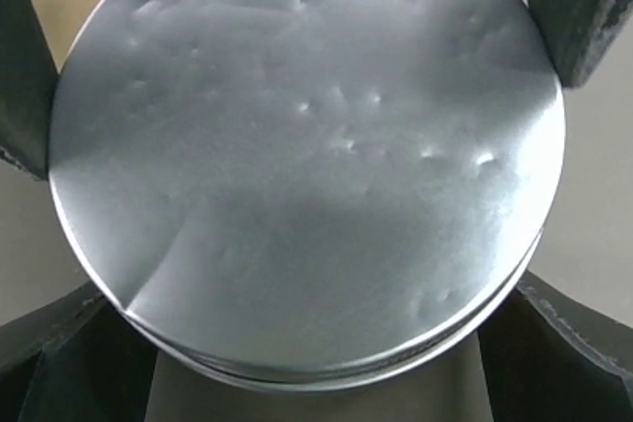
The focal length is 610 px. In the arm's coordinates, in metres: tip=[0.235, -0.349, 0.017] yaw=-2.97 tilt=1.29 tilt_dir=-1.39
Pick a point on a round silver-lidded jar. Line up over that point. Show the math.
Round silver-lidded jar: pixel (308, 133)
Going straight down, the gripper lands at: (318, 263)
Error right in the picture ≈ 0.002 m
Error up in the picture ≈ 0.001 m
Picture right, in the arm's axes = (cos(yaw), sin(yaw)) = (cos(-2.97), sin(-2.97)) = (-0.985, -0.171)
Picture up, in the arm's axes = (-sin(yaw), cos(yaw)) = (0.171, -0.985)
Move = error right · picture right + error up · picture up = 0.002 · (-0.985, -0.171) + 0.001 · (0.171, -0.985) = (-0.002, -0.001) m
New position = tip + move = (0.235, -0.349) + (-0.002, -0.001) = (0.233, -0.350) m
Distance to move = √((-0.002)² + (-0.001)²) = 0.002 m
Lined up before the move (within 0.02 m)? 0.002 < 0.02, so yes
